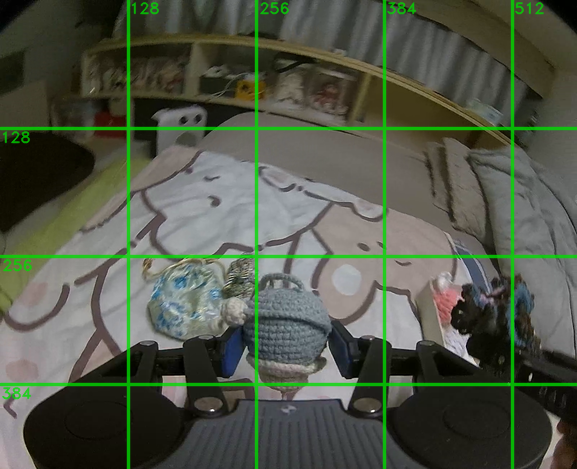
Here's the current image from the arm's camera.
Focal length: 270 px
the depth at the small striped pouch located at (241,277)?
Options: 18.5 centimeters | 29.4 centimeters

29.4 centimeters

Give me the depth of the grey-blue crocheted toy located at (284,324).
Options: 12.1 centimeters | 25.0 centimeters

12.1 centimeters

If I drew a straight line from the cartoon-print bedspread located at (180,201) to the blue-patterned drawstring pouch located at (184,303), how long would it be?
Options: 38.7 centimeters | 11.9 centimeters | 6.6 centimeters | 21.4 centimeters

21.4 centimeters

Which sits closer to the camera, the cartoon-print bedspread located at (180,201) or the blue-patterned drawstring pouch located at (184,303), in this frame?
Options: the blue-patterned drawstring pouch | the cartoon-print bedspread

the blue-patterned drawstring pouch

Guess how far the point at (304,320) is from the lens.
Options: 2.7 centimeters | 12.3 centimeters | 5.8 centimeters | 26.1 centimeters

12.3 centimeters

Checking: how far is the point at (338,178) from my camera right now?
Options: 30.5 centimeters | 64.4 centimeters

64.4 centimeters

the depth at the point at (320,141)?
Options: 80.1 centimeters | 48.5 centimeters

80.1 centimeters

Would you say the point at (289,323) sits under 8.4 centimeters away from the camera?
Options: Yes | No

No

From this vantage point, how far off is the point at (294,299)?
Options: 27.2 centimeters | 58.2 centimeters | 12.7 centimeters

12.7 centimeters

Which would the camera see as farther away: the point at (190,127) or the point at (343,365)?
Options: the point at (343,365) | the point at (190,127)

the point at (190,127)

